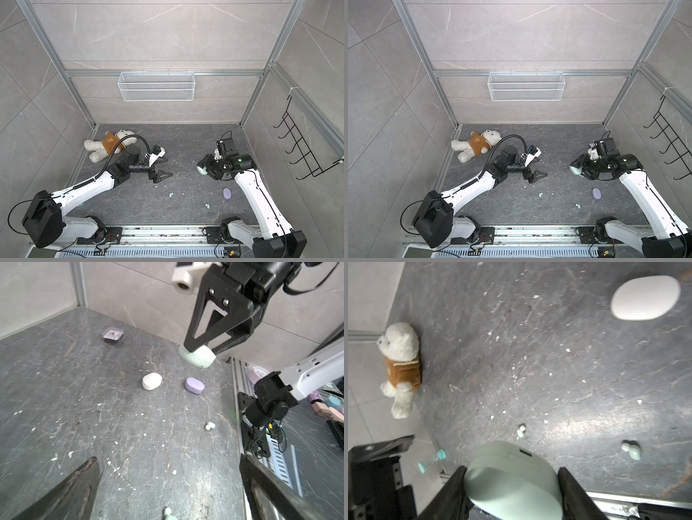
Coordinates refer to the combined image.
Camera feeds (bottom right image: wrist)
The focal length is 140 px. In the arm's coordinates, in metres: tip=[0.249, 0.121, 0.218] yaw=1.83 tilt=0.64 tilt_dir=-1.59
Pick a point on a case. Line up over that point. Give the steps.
Case: at (511, 485)
Going straight down, the gripper lands at: (511, 474)
Error right in the image ≈ 0.010 m
Error up in the image ≈ 0.010 m, ignoring height (the point only appears below the landing spot because of the viewpoint)
Image right, in the arm's axes = (cos(yaw), sin(yaw)) = (cos(1.83), sin(1.83)) = (-0.256, 0.967)
Image up, in the arm's axes = (-sin(yaw), cos(yaw)) = (-0.967, -0.256)
Move = error right · image right + error up · image up = 0.010 · (-0.256, 0.967) + 0.010 · (-0.967, -0.256) = (-0.012, 0.007) m
Goal = tip + move = (0.249, 0.121) + (-0.012, 0.007) = (0.237, 0.128) m
Length of the move = √((-0.012)² + 0.007²) = 0.014 m
Lined up before the move (within 0.02 m)? 0.014 < 0.02, so yes
